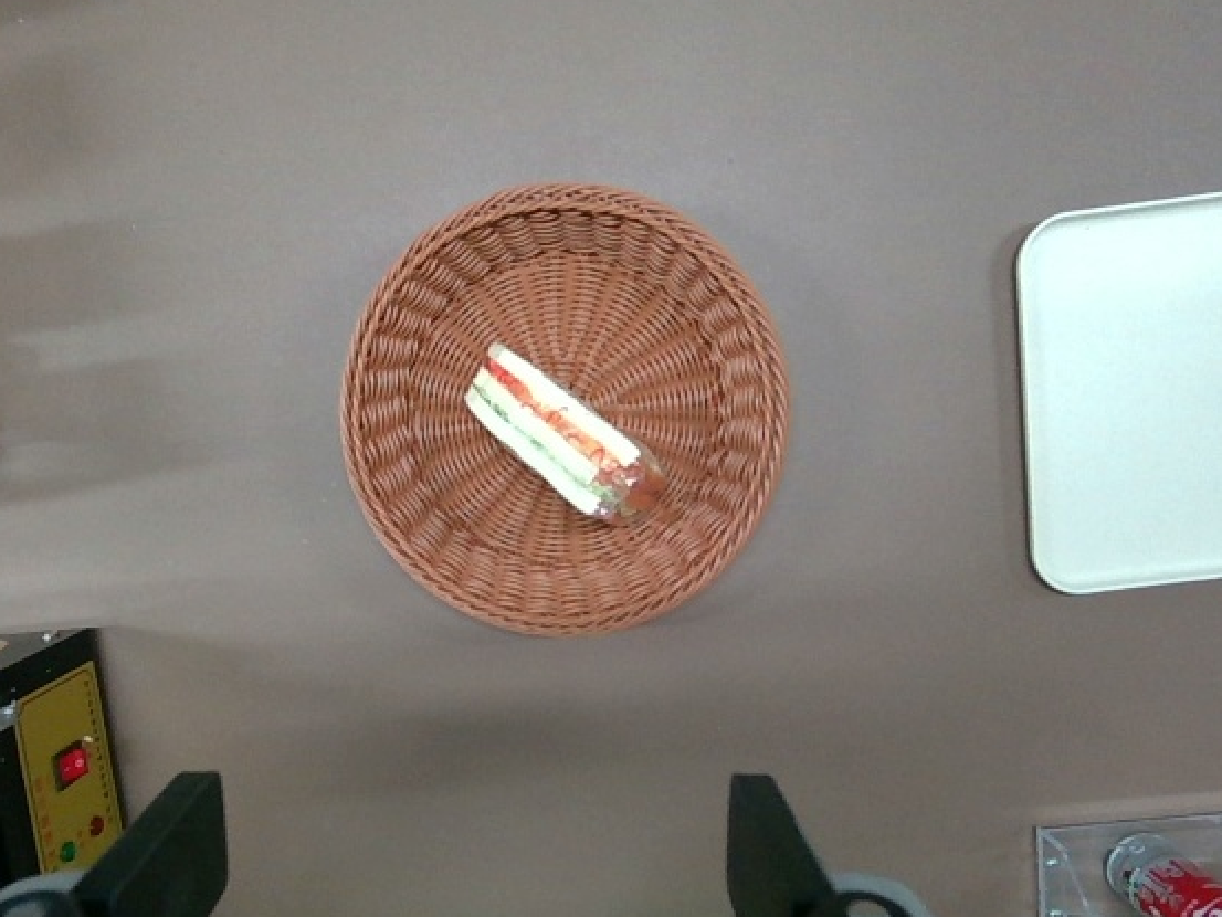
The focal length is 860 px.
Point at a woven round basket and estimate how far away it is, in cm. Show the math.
Location: (622, 336)
Edge pixels: (565, 186), (565, 635)
Span in the image = 635 − 186 = 449 px
Physical span ≈ 29.1 cm
Depth = focal length × physical span ÷ span in the image = 860 × 29.1 ÷ 449 = 55.7 cm
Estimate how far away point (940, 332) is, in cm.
59.5
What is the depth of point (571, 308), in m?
0.588
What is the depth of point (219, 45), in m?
0.585
